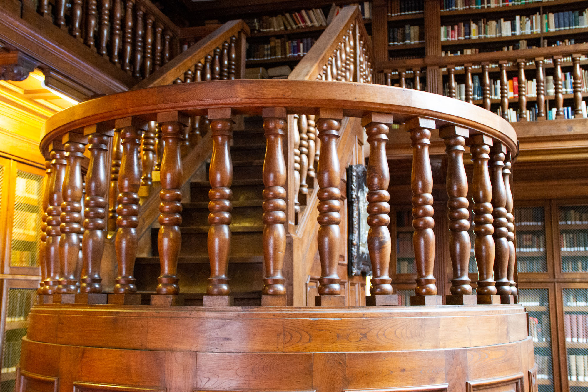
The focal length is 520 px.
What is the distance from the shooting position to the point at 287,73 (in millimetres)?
6000

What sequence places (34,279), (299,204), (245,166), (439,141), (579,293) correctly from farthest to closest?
(579,293) > (439,141) > (34,279) > (245,166) > (299,204)

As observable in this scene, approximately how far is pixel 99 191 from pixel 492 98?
4770 millimetres

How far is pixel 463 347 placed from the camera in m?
1.46

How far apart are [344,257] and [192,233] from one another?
0.98 meters

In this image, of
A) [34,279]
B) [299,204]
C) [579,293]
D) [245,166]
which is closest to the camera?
[299,204]

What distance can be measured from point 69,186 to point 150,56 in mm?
2908

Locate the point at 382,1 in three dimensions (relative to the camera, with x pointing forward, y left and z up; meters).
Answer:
(6.06, -1.03, 2.27)

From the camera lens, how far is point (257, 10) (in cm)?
656

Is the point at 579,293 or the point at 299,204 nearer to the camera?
the point at 299,204

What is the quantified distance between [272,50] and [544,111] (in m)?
3.19

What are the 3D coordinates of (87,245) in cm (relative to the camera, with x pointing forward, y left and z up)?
(162, 64, -15)

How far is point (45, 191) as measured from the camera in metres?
1.84

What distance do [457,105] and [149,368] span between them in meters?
1.15

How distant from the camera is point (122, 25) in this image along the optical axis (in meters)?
4.16

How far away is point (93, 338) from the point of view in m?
1.48

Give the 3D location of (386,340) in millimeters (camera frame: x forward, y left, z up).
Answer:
(1369, -243, -379)

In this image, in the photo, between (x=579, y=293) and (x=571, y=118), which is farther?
(x=579, y=293)

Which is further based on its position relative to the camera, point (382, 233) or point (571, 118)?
point (571, 118)

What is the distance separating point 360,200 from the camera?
3.43 m

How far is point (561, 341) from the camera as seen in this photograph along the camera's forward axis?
583 cm

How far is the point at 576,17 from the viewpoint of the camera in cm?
561

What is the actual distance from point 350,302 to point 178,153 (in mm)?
2080
